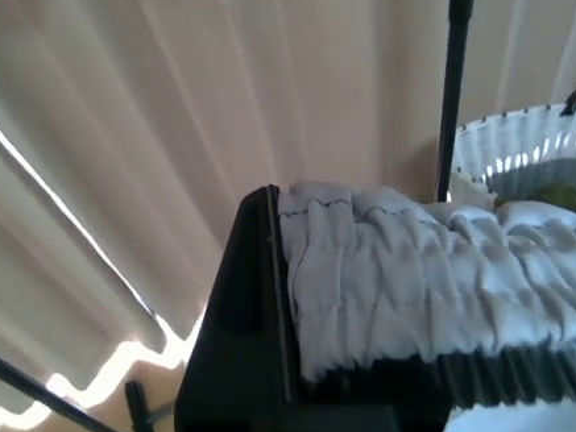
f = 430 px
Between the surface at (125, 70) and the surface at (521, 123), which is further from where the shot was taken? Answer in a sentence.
The surface at (521, 123), it's more distant.
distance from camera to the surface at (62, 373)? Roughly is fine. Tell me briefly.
About 106 centimeters from the camera.
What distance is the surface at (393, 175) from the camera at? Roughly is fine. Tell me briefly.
Somewhere near 113 centimeters.
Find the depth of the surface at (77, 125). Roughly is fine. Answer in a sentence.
It's 71 centimeters away.
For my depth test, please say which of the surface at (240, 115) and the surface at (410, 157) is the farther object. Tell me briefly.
Farther: the surface at (410, 157)
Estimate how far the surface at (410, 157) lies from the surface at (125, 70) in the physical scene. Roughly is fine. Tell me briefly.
About 72 centimeters, straight-line.
